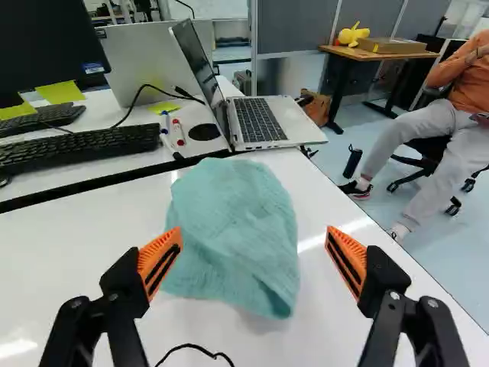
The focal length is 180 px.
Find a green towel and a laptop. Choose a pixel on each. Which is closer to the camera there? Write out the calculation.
Green towel: at (231, 209), depth ≈ 25.8 cm
Laptop: at (254, 122), depth ≈ 48.5 cm
Comparison: 25.8 < 48.5
Closer to the camera: green towel
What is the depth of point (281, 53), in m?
1.826
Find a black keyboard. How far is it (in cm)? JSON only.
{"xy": [73, 149], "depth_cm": 37.2}
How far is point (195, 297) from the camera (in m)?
0.212
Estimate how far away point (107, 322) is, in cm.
9.2
